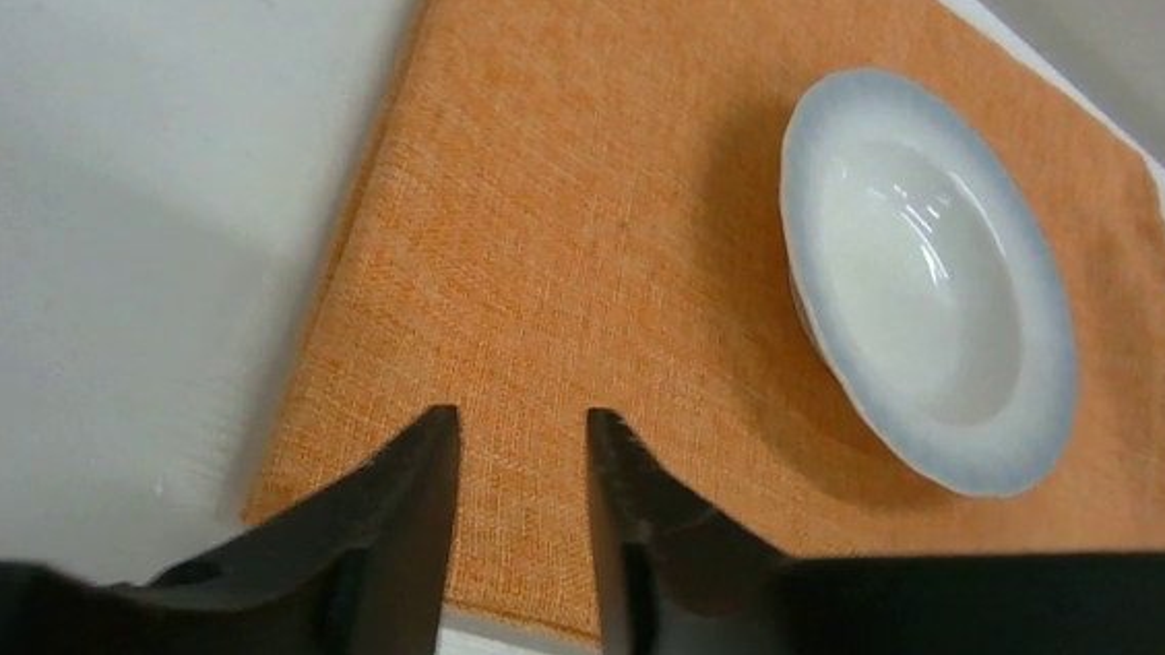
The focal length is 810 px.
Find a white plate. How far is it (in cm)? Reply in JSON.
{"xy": [934, 306], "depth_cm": 36.6}
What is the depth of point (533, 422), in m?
0.24
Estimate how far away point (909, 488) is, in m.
0.33
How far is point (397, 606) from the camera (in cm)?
9.0
